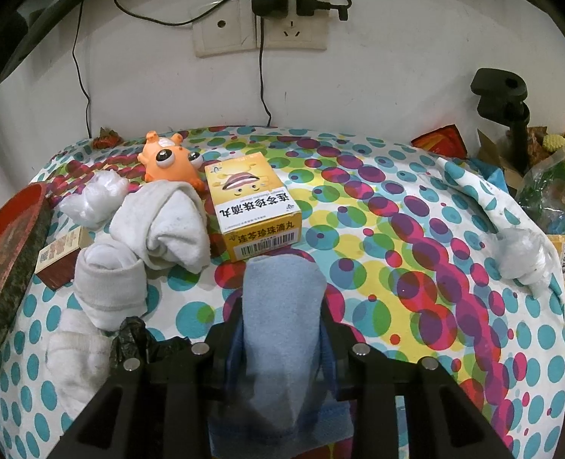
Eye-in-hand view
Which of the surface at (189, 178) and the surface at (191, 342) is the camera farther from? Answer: surface at (189, 178)
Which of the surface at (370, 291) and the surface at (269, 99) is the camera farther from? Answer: surface at (269, 99)
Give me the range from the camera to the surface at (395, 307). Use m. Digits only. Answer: 0.127
